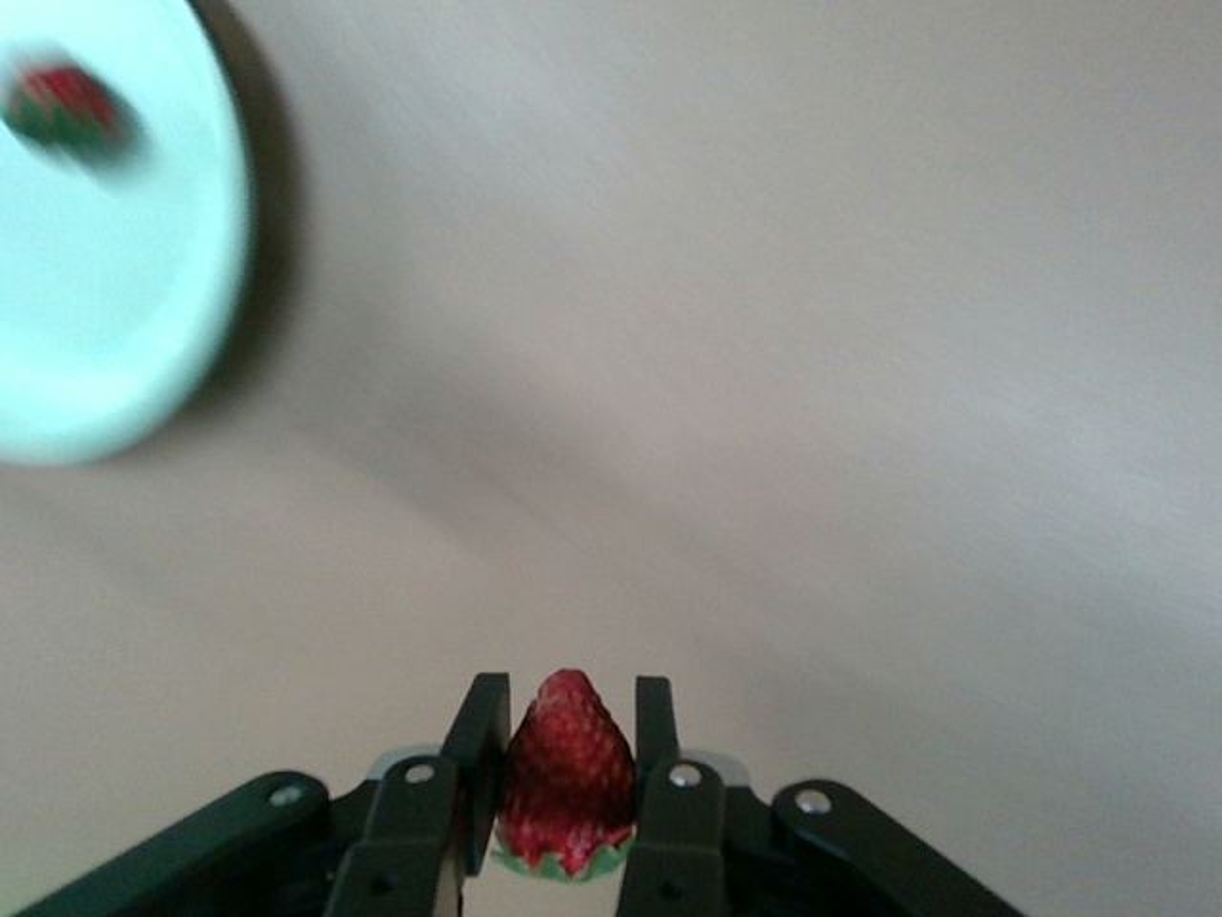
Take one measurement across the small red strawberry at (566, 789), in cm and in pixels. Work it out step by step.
Real size ≈ 3.7 cm
Edges: (566, 669), (566, 877)
Size in pixels = 877 - 669 = 208 px
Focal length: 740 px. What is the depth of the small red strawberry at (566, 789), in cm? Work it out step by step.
Distance from the camera = focal length · real size / size in pixels = 740 · 3.7 / 208 = 13.2 cm
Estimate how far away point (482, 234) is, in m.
0.25
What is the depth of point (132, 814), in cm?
33.2
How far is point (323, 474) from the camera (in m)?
0.28
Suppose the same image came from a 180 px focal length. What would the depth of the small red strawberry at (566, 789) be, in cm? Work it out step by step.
Distance from the camera = focal length · real size / size in pixels = 180 · 3.7 / 208 = 3.2 cm
